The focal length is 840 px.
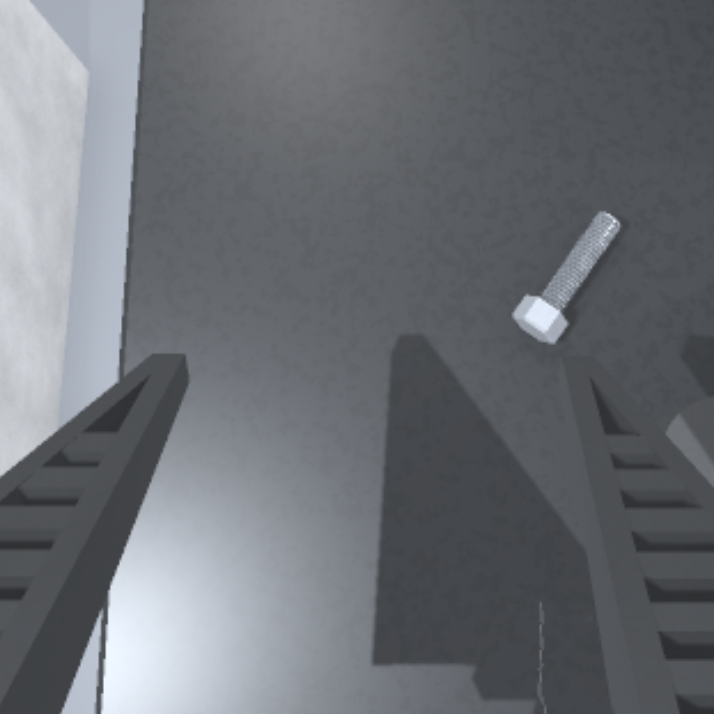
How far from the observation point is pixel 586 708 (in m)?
0.17

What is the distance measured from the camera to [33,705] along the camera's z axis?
3.28 inches

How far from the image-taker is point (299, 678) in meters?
0.17

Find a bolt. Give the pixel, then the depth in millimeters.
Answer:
(565, 283), 174 millimeters

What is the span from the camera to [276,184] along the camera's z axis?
0.634 feet

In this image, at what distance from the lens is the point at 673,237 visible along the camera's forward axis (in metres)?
0.18

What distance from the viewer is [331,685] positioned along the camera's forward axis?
17.4cm

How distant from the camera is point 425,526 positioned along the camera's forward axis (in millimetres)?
176

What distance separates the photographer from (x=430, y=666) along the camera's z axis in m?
0.17

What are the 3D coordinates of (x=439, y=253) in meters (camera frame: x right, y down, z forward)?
(0.019, -0.023, 0.186)

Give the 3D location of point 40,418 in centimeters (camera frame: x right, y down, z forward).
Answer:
(-30.5, 5.5, 88.3)
